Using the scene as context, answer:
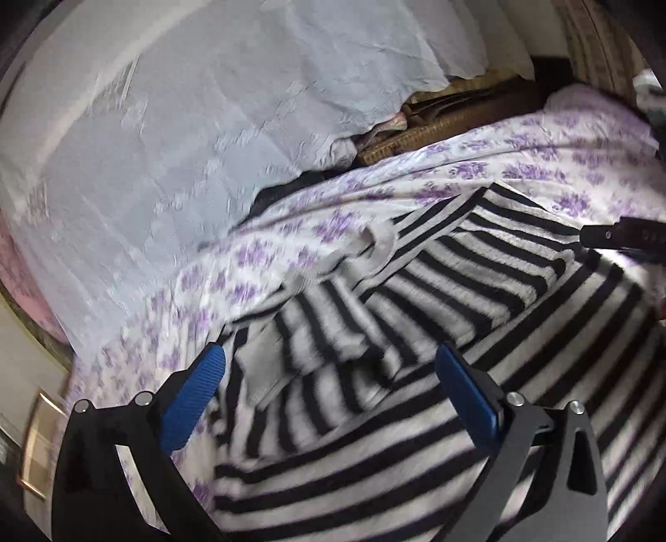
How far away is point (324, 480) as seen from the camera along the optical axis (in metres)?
0.135

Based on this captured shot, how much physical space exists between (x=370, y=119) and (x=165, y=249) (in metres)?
0.631

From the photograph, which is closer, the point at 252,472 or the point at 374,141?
the point at 252,472

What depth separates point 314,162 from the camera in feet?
1.889

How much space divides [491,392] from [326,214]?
387mm

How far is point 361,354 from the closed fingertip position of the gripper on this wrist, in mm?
68

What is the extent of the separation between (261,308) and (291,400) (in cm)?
15.5

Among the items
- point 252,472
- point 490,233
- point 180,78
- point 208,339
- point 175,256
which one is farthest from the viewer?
point 175,256

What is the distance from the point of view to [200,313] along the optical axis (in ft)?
1.221

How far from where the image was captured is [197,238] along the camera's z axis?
61.8cm

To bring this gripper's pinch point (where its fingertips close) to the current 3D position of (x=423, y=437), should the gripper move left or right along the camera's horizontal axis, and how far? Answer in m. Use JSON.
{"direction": "right", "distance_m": 0.060}

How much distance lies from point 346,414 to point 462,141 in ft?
1.448

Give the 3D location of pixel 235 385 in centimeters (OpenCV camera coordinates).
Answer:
(-9.1, 10.7, 21.7)

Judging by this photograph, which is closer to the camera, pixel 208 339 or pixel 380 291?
pixel 380 291

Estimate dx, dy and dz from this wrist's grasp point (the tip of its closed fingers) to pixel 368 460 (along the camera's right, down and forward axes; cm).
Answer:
(2.6, 8.9, 0.4)

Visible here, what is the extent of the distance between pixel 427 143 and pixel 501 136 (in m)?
0.252

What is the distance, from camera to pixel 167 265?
0.624m

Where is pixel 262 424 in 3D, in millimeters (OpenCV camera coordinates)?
(-56, 125, 180)

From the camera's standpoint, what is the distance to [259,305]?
33.0 centimetres

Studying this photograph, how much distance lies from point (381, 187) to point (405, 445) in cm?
35.5

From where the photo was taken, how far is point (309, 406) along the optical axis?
0.587ft

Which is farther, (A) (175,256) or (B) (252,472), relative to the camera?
(A) (175,256)

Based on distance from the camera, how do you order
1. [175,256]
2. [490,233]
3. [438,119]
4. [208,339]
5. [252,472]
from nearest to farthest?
[252,472] < [490,233] < [208,339] < [438,119] < [175,256]

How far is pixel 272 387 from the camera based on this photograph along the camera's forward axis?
0.667 feet

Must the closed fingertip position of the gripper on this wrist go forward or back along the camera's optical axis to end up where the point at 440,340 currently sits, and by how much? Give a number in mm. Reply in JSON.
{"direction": "forward", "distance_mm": 38}

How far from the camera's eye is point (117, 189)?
1.546 ft

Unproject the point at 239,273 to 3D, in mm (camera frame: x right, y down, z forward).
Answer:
(-152, -1, 413)
